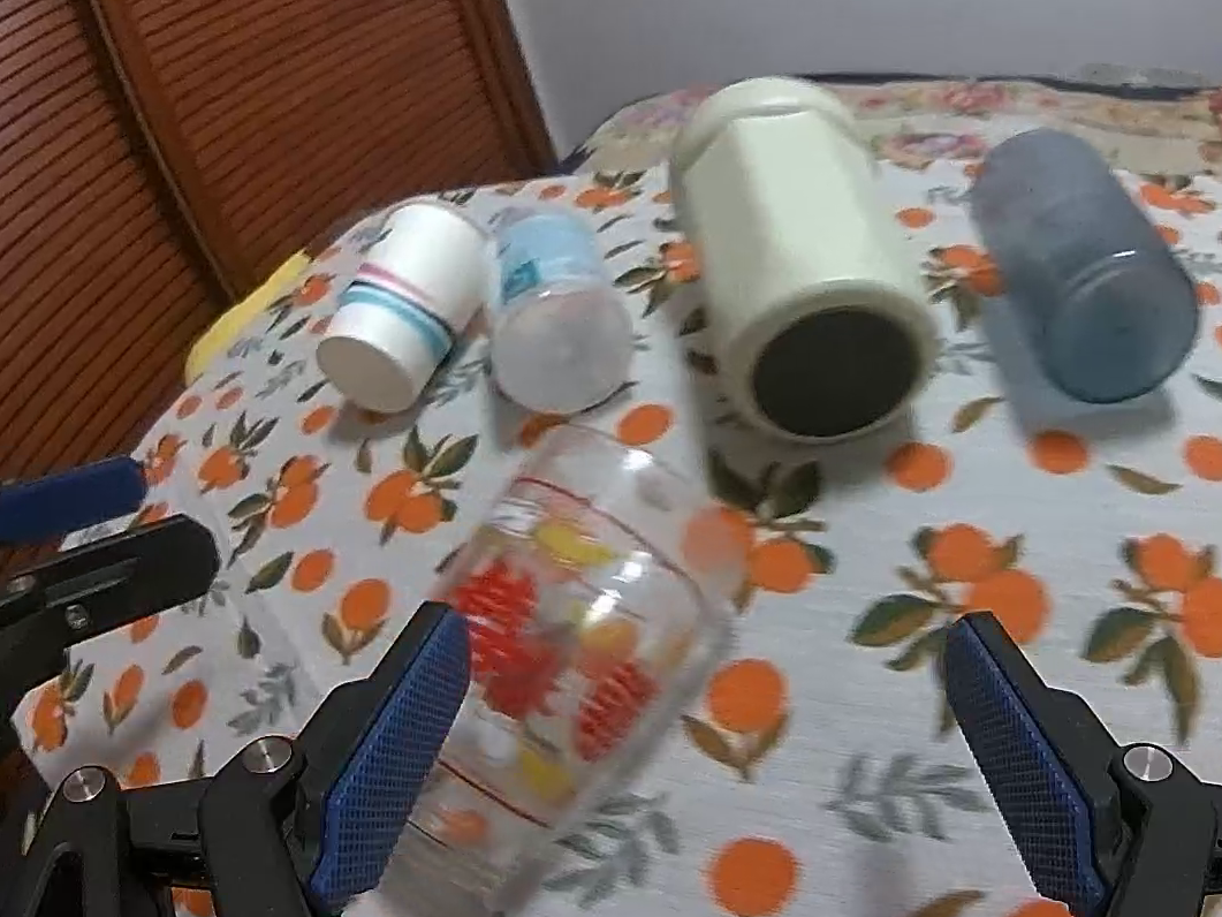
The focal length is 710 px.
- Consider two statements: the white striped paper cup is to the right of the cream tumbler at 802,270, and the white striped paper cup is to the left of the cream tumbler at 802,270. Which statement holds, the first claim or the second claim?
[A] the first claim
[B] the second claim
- [B] the second claim
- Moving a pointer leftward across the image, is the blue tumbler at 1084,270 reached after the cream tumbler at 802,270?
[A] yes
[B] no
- [B] no
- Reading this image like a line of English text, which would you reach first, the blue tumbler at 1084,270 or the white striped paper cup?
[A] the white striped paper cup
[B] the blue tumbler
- [A] the white striped paper cup
